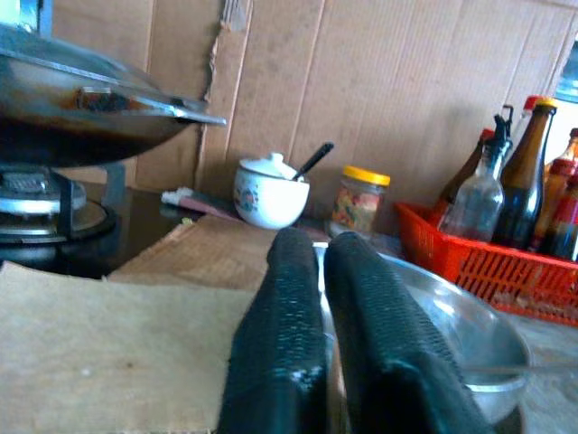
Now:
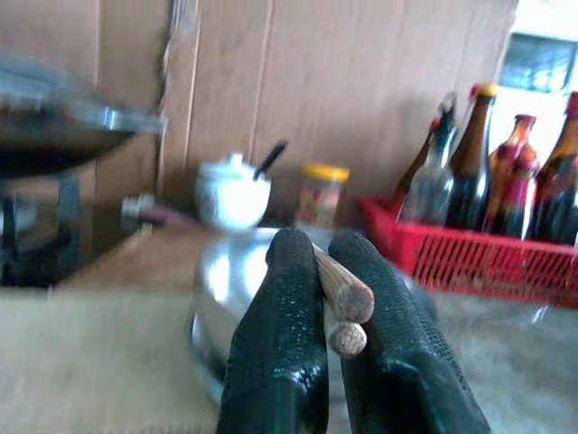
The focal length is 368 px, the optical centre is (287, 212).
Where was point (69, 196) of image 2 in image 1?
[117, 182]
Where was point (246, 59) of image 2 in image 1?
[293, 57]
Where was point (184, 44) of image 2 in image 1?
[233, 39]
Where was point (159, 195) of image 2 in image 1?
[197, 187]
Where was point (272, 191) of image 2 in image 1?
[310, 192]
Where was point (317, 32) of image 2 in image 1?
[368, 33]
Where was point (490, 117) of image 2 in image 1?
[548, 131]
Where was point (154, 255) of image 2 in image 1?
[197, 247]
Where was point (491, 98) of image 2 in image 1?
[552, 110]
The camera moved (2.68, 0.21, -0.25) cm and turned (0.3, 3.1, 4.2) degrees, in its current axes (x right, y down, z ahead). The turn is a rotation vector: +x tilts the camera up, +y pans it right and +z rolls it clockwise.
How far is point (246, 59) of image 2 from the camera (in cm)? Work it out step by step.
Match in image 1: (293, 57)
Lens distortion: small
Without the rotation = (293, 57) rotated by (-0.3, -3.1, -4.2) degrees = (262, 60)
Disparity in x = 262 - 246 = 16 px
Pixels from centre = 262 - 287 = -25 px
Depth = (focal length × move right - pixels from centre × move ahead) / disparity = (368 × 2.68 - (-25) × (-0.25)) / 16 = (986.24 - 6.25) / 16 = 979.99 / 16 = 61.2 cm
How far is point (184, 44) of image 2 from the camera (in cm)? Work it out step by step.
Match in image 1: (233, 39)
Lens distortion: small
Without the rotation = (233, 39) rotated by (-0.3, -3.1, -4.2) degrees = (200, 45)
Disparity in x = 200 - 184 = 16 px
Pixels from centre = 200 - 287 = -87 px
Depth = (focal length × move right - pixels from centre × move ahead) / disparity = (368 × 2.68 - (-87) × (-0.25)) / 16 = (986.24 - 21.75) / 16 = 964.49 / 16 = 60.3 cm
